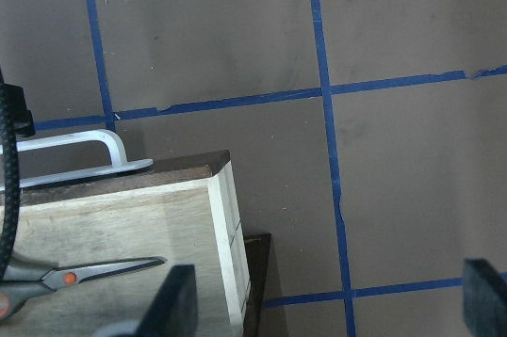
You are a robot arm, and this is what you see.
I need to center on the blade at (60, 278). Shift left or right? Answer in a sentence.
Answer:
To grasp the blade at (60, 278), the jaws have to slide left.
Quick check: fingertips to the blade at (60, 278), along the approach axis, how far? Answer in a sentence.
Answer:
For the fingertips to be even with the blade at (60, 278), the arm must advance 7.7 in.
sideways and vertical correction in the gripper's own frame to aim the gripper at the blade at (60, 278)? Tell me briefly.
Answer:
Shift 8.3 in to the left and 4.1 in down.
